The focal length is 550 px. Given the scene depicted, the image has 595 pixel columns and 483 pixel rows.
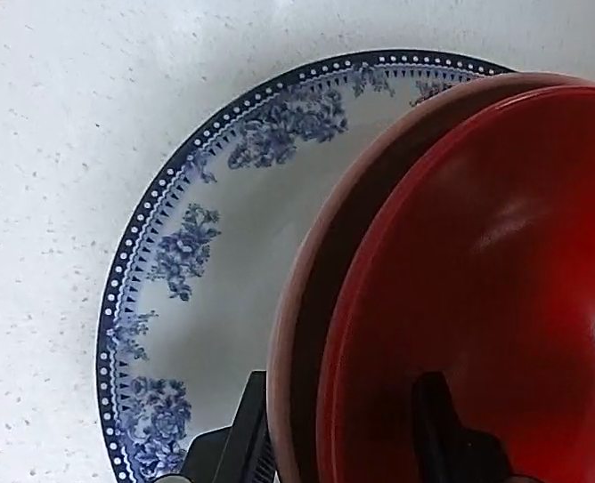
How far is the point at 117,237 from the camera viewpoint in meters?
0.18

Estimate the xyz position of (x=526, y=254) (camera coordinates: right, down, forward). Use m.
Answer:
(0.060, 0.003, 0.134)

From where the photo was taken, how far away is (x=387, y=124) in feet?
0.58

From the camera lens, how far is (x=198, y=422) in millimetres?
143

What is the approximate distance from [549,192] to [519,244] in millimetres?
16

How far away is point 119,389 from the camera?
0.14 meters

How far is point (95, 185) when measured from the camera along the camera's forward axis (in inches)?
7.21

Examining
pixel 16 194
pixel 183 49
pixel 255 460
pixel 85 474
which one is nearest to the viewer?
pixel 255 460

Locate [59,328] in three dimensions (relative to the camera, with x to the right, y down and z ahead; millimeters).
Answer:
(-79, 28, 167)

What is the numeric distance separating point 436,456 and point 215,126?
0.12 meters

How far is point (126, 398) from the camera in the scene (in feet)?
0.46

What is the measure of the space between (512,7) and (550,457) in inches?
7.89

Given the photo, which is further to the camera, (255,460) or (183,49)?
(183,49)

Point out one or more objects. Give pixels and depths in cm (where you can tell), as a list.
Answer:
- pink bowl (291,285)
- glossy red bowl (576,250): 13.1 cm

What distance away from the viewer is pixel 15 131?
187mm

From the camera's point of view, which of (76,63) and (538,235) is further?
(76,63)

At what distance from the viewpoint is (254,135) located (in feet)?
0.55
